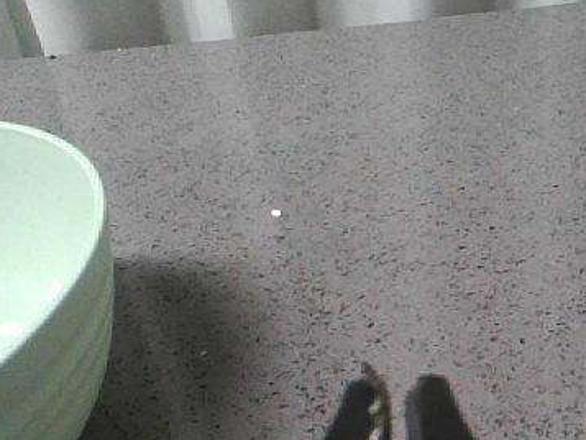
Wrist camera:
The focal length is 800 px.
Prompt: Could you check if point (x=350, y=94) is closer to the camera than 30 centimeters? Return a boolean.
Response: False

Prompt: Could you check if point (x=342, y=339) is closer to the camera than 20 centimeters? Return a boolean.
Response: False

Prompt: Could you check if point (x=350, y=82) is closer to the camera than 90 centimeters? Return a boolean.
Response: True

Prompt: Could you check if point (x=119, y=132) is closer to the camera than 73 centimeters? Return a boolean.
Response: True

